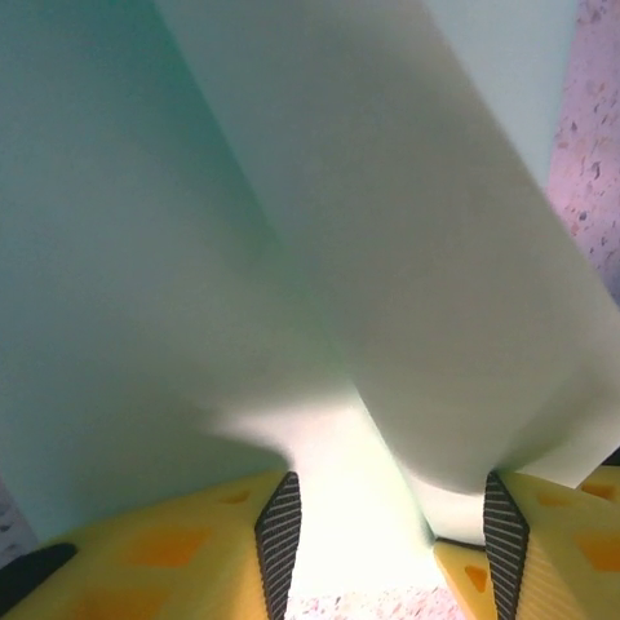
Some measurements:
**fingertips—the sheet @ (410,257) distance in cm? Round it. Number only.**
5

